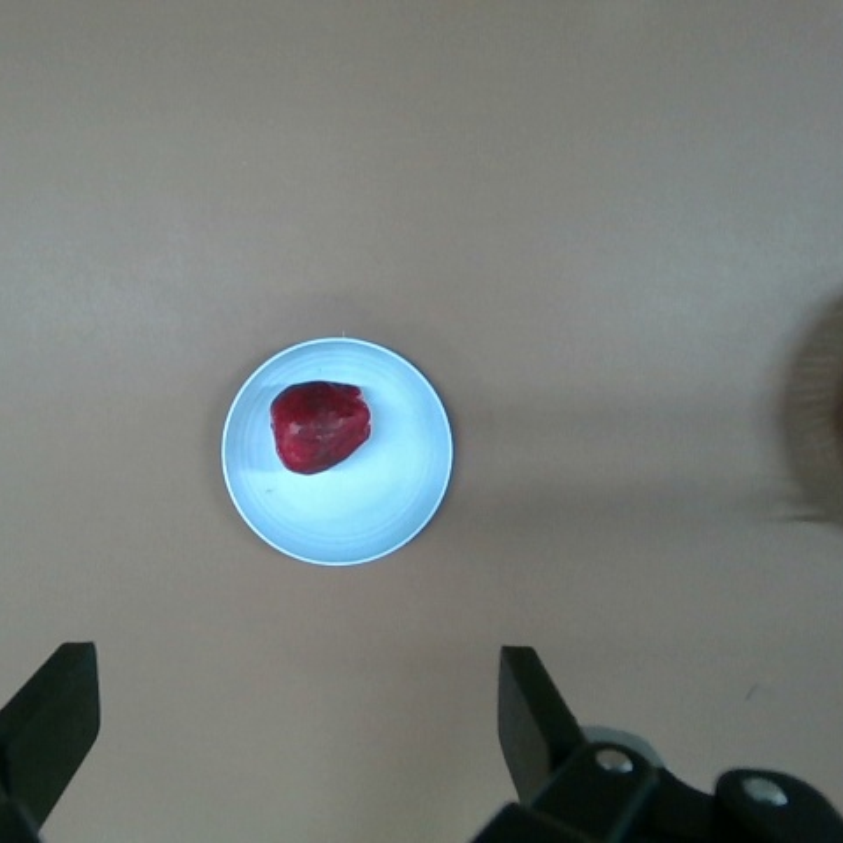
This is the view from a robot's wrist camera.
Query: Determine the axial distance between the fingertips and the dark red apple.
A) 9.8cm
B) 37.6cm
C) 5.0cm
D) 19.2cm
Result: B
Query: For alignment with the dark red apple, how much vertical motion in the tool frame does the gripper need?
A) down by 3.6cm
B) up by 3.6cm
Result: B
